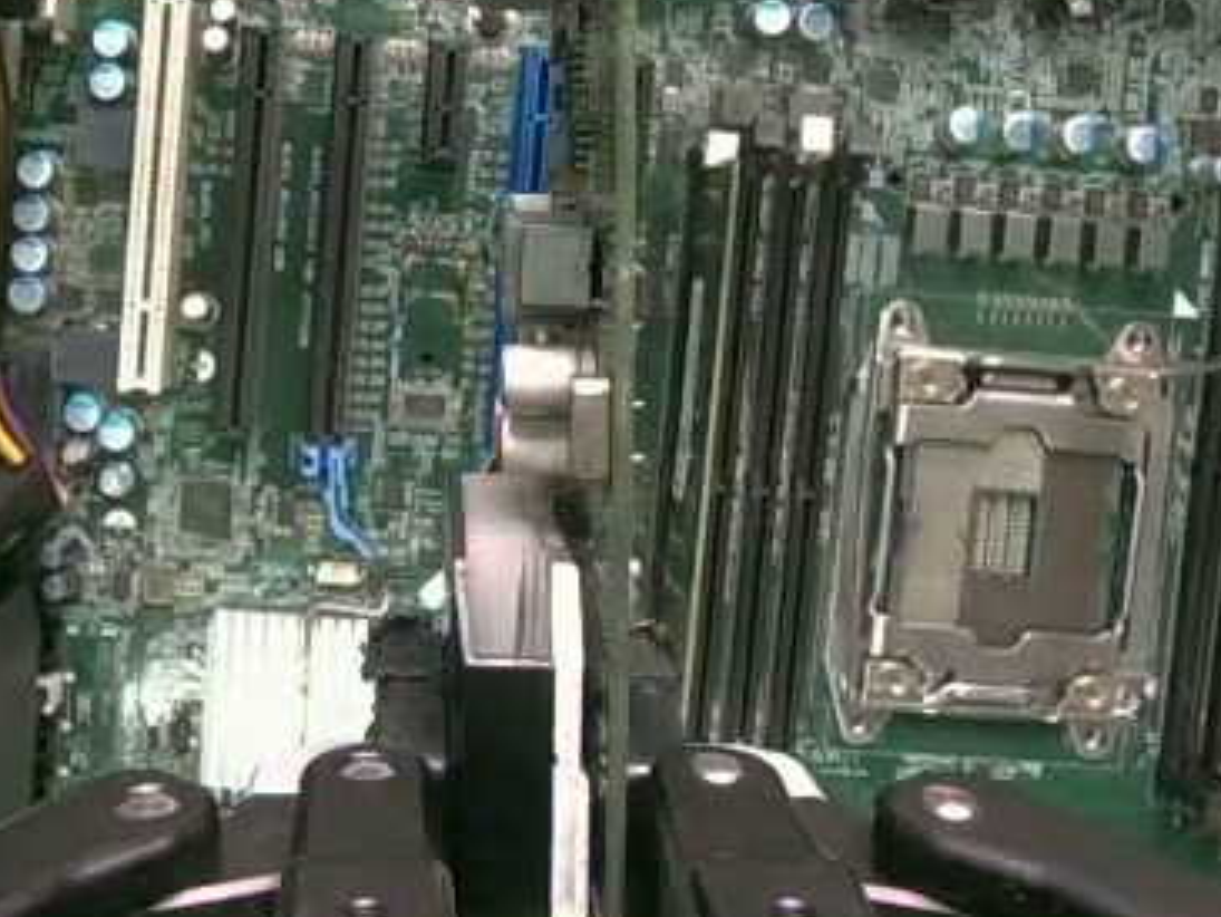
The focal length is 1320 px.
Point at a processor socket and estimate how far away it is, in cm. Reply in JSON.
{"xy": [995, 573], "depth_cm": 29.9}
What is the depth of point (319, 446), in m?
0.292
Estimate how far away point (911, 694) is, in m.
0.300
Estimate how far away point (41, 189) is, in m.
0.289
